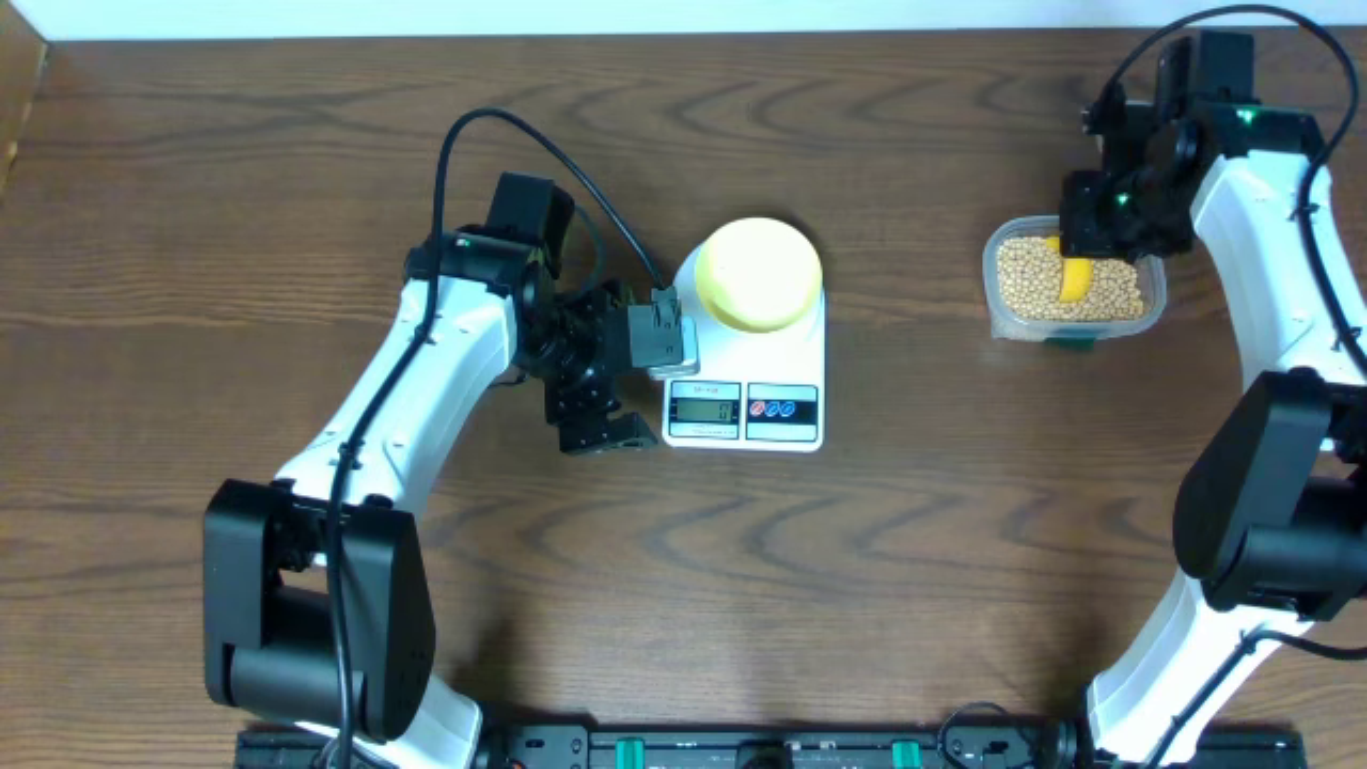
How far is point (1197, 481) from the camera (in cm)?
53.1
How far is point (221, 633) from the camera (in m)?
0.455
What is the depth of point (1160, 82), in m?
0.703
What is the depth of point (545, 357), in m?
0.707
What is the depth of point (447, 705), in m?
0.643
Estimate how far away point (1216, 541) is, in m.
0.500
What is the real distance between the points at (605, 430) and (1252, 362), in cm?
43.5
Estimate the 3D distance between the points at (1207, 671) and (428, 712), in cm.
46.9
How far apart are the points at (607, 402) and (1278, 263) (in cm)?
43.9
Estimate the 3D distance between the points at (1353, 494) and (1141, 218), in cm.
28.7
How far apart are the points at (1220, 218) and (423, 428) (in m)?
0.478
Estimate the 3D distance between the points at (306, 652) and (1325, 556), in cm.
50.4
